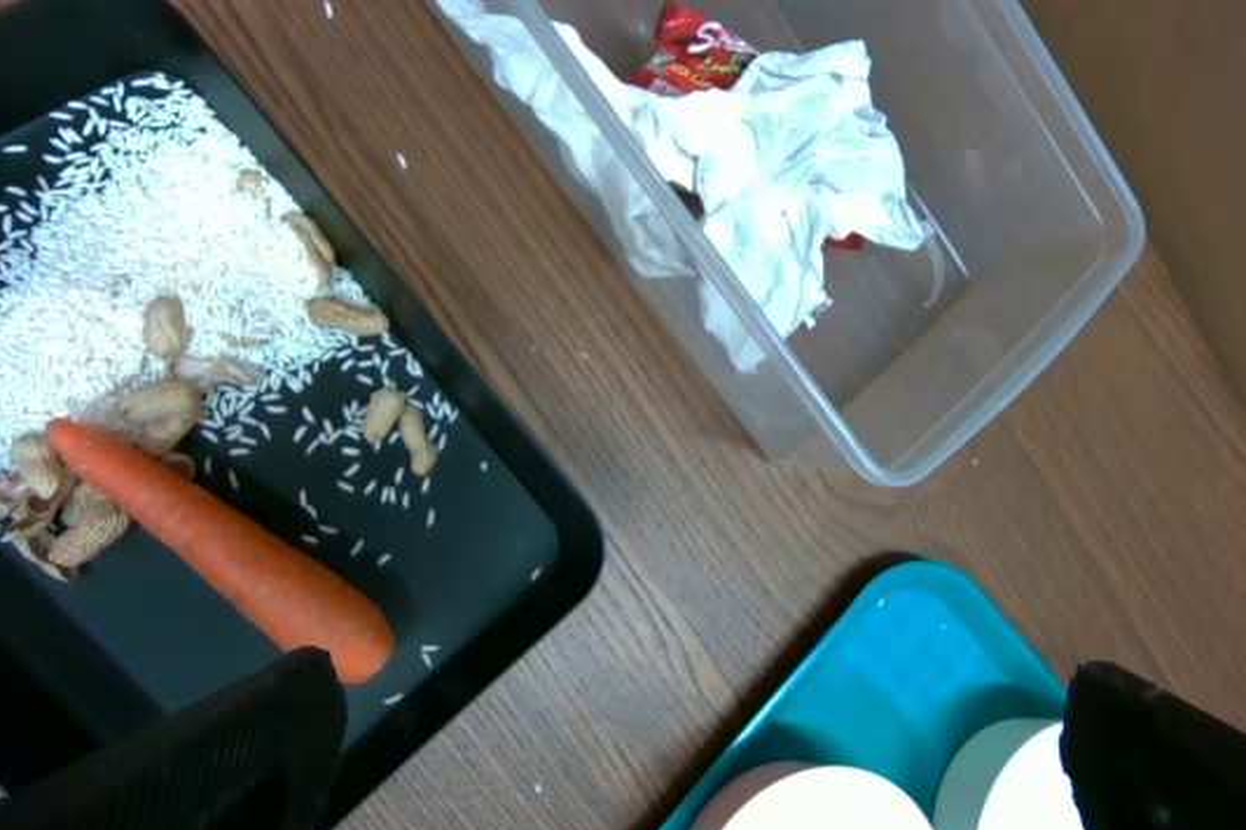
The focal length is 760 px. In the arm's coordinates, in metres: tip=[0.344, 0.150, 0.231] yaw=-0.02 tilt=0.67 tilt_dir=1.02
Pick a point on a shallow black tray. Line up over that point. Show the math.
Shallow black tray: pixel (506, 583)
Spot straight below the gripper: (489, 563)
Offset right in the image ~ 0.007 m
Offset up in the image ~ -0.008 m
Image right, in the arm's axes = (cos(yaw), sin(yaw)) = (cos(-0.02), sin(-0.02)) = (1.000, -0.020)
Image up, in the arm's axes = (-sin(yaw), cos(yaw)) = (0.020, 1.000)
Move = offset right * image right + offset up * image up = 0.007 * (1.000, -0.020) + (-0.008) * (0.020, 1.000) = (0.007, -0.008) m
Target = tip + move = (0.344, 0.150) + (0.007, -0.008) = (0.351, 0.142) m
Length of the move = sqrt(0.007**2 + (-0.008)**2) = 0.011 m
Lined up to begin with (within 0.02 m)? 0.011 < 0.02, so yes
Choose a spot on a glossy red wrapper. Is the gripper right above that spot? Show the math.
Glossy red wrapper: pixel (704, 36)
Spot straight below the gripper: (489, 563)
Offset right in the image ~ 0.075 m
Offset up in the image ~ 0.223 m
Image right, in the arm's axes = (cos(yaw), sin(yaw)) = (cos(-0.02), sin(-0.02)) = (1.000, -0.020)
Image up, in the arm's axes = (-sin(yaw), cos(yaw)) = (0.020, 1.000)
Move = offset right * image right + offset up * image up = 0.075 * (1.000, -0.020) + 0.223 * (0.020, 1.000) = (0.079, 0.222) m
Target = tip + move = (0.344, 0.150) + (0.079, 0.222) = (0.423, 0.372) m
Length of the move = sqrt(0.079**2 + 0.222**2) = 0.236 m
Lined up (within 0.02 m)? 0.236 >= 0.02, so no
